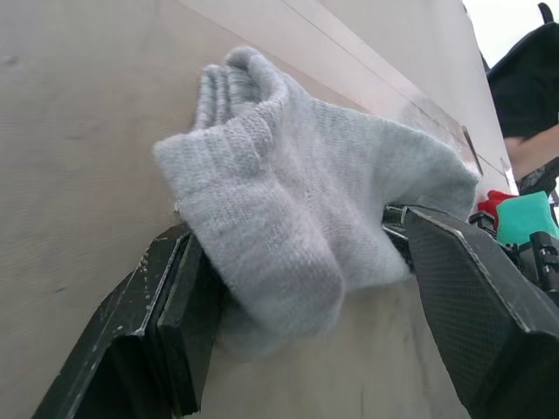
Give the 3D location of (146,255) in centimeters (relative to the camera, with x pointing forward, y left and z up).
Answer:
(7.5, 2.9, -1.0)

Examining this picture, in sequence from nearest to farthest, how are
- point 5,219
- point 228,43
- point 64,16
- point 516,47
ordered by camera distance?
point 5,219 → point 64,16 → point 228,43 → point 516,47

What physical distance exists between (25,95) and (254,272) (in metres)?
0.067

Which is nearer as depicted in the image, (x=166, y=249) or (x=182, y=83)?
(x=166, y=249)

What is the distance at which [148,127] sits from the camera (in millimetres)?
91

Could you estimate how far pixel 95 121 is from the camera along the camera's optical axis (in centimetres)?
8.7

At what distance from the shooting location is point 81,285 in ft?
0.236

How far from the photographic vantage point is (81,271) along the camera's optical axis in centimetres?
7.3

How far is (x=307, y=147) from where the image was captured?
12.2 centimetres

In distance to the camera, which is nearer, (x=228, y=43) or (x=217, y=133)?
(x=217, y=133)

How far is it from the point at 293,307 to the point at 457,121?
1.159 feet

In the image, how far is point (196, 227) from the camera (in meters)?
0.075

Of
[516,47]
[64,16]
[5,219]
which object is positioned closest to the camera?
[5,219]

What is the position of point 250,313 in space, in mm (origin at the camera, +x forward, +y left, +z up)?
(84, 7, -26)

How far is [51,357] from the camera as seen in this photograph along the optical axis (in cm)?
6.6

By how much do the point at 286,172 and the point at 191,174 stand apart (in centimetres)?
2.8

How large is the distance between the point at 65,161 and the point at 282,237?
54 millimetres

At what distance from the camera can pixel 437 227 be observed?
0.081 m

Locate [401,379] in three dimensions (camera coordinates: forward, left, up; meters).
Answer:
(0.147, -0.052, -0.073)

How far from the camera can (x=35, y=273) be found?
0.069m

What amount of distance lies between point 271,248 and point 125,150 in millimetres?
46

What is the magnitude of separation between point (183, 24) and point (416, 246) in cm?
10.5

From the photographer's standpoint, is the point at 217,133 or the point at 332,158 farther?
the point at 332,158
